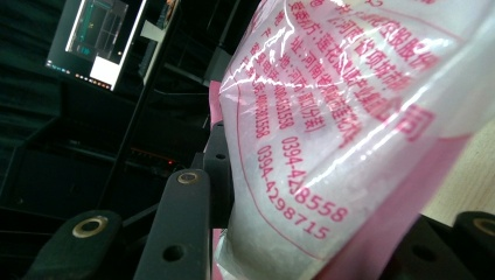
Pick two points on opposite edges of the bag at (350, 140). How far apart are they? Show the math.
Real size ~ 6.8 cm
Endpoints: (227, 140), (467, 140)
Size in pixels = 467 - 227 = 240 px
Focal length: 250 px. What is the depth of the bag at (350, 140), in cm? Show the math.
Depth = focal length * real size / size in pixels = 250 * 6.8 / 240 = 7.1 cm
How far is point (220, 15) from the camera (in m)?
1.244
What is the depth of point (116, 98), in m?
1.808
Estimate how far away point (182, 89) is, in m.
1.812
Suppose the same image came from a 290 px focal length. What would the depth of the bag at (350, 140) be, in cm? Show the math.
Depth = focal length * real size / size in pixels = 290 * 6.8 / 240 = 8.2 cm
